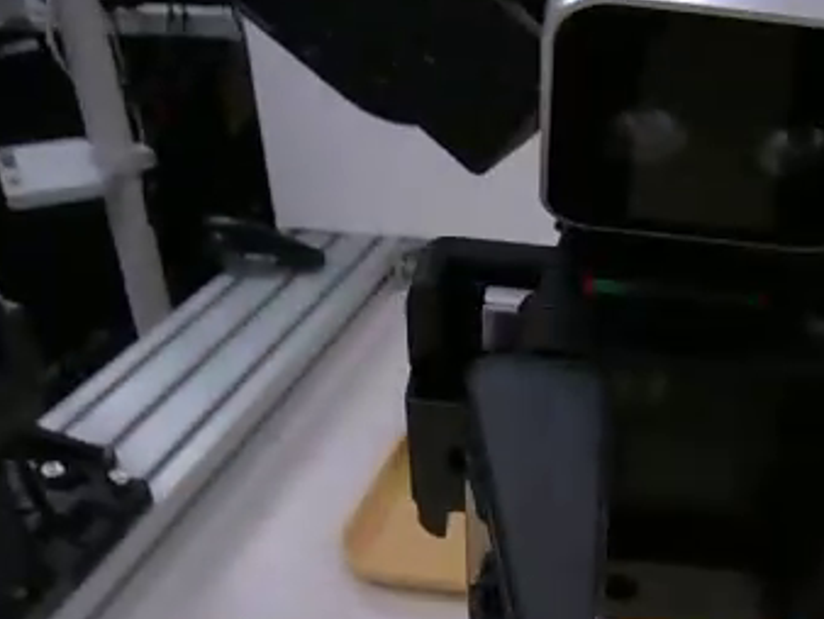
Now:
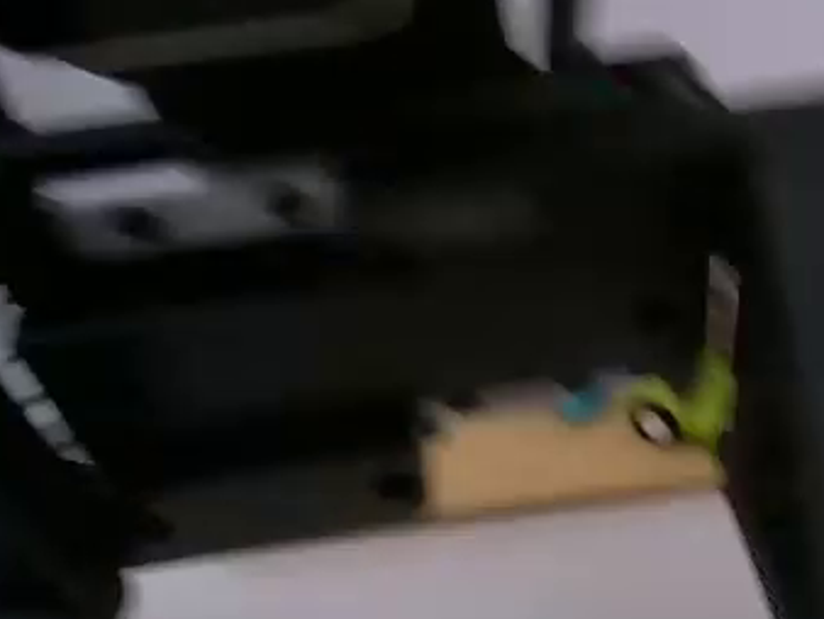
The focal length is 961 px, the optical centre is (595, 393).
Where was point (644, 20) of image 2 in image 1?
out of view
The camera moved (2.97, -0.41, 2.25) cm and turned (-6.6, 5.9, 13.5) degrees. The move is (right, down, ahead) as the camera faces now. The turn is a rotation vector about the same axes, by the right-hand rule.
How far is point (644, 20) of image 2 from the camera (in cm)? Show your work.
Same point in image 1: out of view, so can't triangulate
Estimated depth ≈ 73.6 cm
